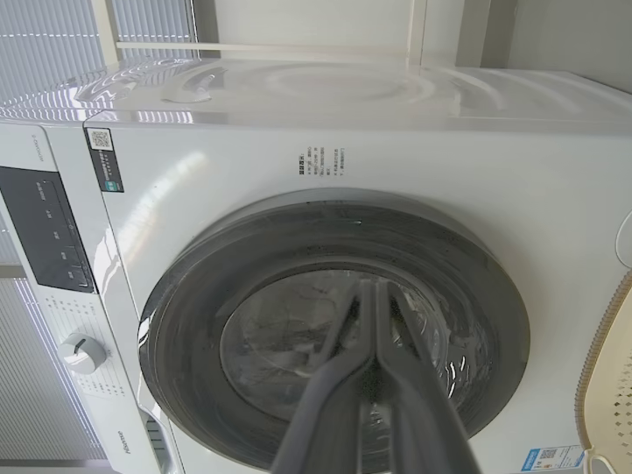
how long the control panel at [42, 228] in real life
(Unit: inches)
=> 5.8 in or so.
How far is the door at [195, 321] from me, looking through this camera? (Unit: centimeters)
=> I'd estimate 48.4 cm.
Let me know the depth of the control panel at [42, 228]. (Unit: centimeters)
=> It's roughly 46.0 cm from the lens.
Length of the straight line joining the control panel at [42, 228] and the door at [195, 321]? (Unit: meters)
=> They're about 0.194 m apart.
